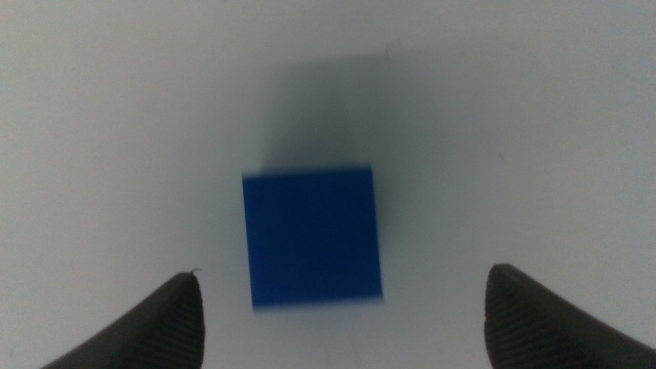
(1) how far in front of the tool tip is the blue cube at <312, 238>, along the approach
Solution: 62 millimetres
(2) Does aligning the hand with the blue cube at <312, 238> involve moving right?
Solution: nope
